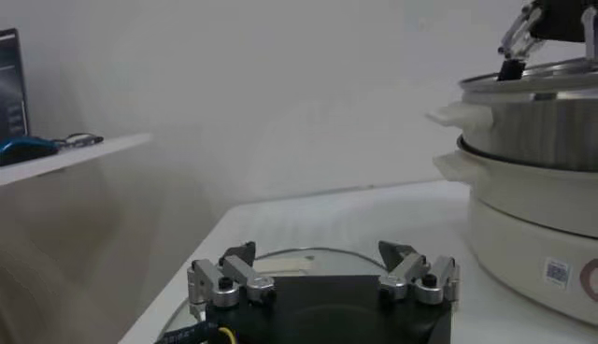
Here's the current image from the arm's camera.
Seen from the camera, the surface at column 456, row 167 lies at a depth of 32.9cm.
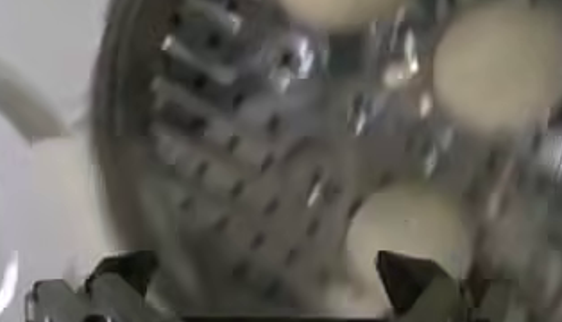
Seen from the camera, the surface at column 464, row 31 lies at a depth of 33.8cm.
